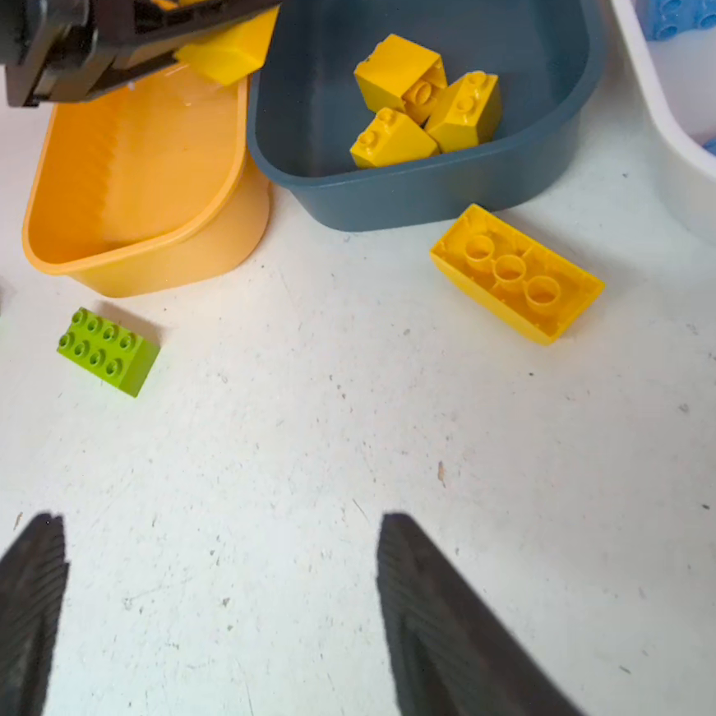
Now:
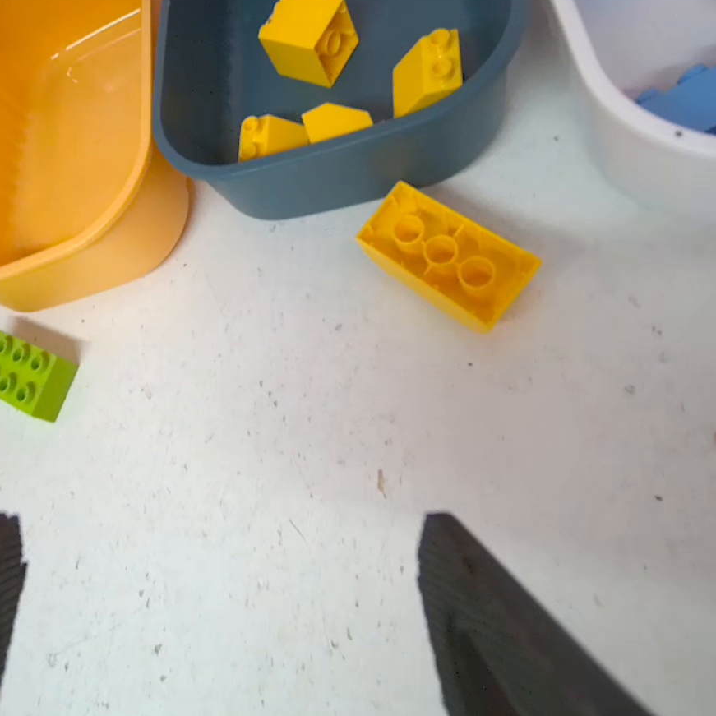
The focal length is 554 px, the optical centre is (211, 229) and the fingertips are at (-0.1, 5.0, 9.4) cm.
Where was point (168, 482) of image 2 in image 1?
[240, 457]
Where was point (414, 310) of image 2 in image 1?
[481, 321]
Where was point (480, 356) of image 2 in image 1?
[541, 367]
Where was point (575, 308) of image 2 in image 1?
[635, 330]
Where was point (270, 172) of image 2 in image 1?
[350, 187]
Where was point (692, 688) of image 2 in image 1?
out of view
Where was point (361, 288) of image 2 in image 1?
[430, 298]
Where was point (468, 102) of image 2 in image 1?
[543, 136]
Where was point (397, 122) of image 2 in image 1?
[473, 150]
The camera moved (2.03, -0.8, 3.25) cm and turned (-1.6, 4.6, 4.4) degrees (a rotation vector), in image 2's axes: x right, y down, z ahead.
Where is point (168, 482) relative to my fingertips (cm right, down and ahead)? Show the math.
Same point in image 1: (240, 457)
Lens distortion: small
Corrected for the turn = (240, 457) rotated by (1.6, -4.6, -4.4) degrees = (212, 437)
Parallax in y = 437 - 482 = -45 px
Pixels from centre = 437 - 229 = 208 px
Depth = (focal length · move down - pixels from centre · move ahead) / parallax = (554 · (-0.8) - 208 · 3.25) / (-45) = (-443.2 - 676) / (-45) = -1119.2 / (-45) = 24.9 cm
Right of the camera ≈ -1.9 cm
Down from the camera ≈ 10.7 cm
From the fingertips = (right, down, depth) - fingertips = (-1.9, 10.7, 24.9) - (-0.1, 5.0, 9.4) = (-1.8, 5.7, 15.5) cm
Is that point where the fingertips would close? no
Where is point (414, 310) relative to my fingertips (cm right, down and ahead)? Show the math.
Same point in image 1: (481, 321)
Lens distortion: small
Corrected for the turn = (481, 321) rotated by (1.6, -4.6, -4.4) degrees = (432, 284)
Parallax in y = 284 - 310 = -26 px
Pixels from centre = 284 - 229 = 55 px
Depth = (focal length · move down - pixels from centre · move ahead) / parallax = (554 · (-0.8) - 55 · 3.25) / (-26) = (-443.2 - 178.75) / (-26) = -621.95 / (-26) = 23.9 cm
Right of the camera ≈ 8.8 cm
Down from the camera ≈ 3.3 cm
From the fingertips = (right, down, depth) - fingertips = (8.8, 3.3, 23.9) - (-0.1, 5.0, 9.4) = (8.9, -1.7, 14.5) cm
Is that point where the fingertips would close? no
